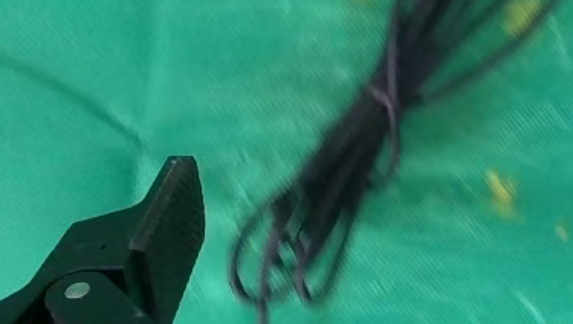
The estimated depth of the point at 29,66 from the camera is 196 mm.
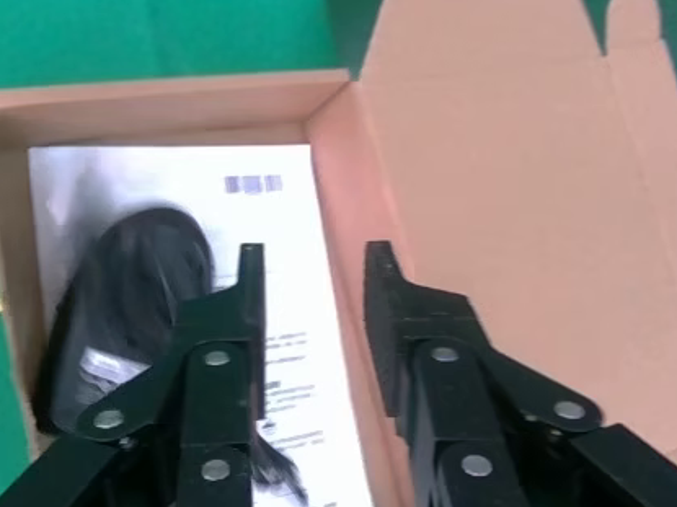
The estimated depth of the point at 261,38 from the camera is 377 mm.
